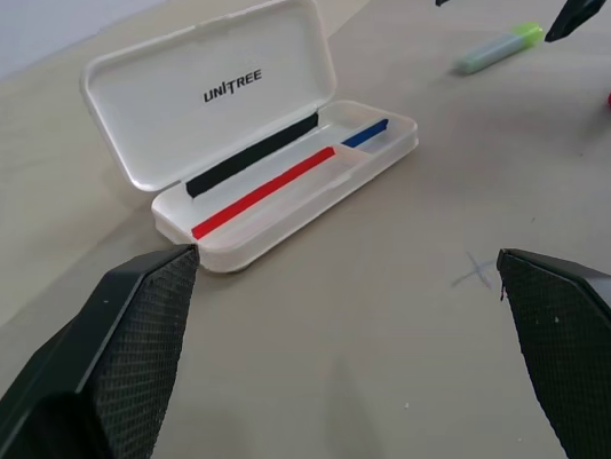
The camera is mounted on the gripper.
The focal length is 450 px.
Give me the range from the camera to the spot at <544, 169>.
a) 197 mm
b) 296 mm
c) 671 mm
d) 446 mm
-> b
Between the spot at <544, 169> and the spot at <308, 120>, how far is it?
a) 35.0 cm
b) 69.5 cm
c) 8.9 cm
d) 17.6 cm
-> d
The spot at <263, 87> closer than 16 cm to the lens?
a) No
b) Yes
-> a
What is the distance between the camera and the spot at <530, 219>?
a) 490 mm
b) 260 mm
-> b
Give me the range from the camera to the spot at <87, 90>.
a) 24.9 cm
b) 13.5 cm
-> a
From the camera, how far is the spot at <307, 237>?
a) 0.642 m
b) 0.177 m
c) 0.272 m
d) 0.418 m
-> c
